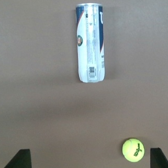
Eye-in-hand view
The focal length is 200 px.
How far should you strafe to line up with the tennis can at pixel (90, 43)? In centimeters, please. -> left: 2.3 centimeters
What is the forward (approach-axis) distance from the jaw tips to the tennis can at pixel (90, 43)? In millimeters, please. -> about 388 millimeters
